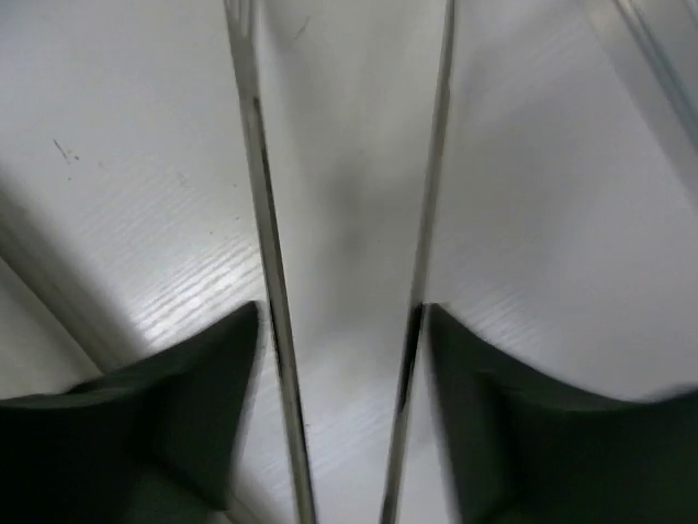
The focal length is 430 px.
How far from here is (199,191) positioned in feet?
0.658

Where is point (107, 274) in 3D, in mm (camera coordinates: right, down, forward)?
(-114, 6, 205)

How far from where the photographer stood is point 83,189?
0.656 feet

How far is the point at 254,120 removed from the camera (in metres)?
0.197

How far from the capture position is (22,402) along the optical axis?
0.068 m

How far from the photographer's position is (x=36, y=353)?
0.609ft

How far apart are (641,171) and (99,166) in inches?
10.05

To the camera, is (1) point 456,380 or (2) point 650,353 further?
(2) point 650,353

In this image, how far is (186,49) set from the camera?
0.193 meters

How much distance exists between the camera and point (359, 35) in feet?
0.632

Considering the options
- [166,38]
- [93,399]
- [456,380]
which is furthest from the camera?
[166,38]

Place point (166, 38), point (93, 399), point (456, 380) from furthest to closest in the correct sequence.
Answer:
point (166, 38) > point (456, 380) > point (93, 399)

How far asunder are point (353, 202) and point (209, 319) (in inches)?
3.49

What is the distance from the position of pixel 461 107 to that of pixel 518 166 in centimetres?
3.9

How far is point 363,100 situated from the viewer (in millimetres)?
196

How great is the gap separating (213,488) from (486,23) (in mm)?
209

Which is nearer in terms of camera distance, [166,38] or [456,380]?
[456,380]

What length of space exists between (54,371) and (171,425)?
0.139 m

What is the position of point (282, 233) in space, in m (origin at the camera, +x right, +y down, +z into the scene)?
(-0.031, -0.013, 0.203)

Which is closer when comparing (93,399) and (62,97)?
(93,399)

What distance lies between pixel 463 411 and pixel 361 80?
0.153m

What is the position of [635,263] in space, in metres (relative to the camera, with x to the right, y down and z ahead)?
(0.141, 0.001, 0.206)

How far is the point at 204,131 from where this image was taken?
19.7cm
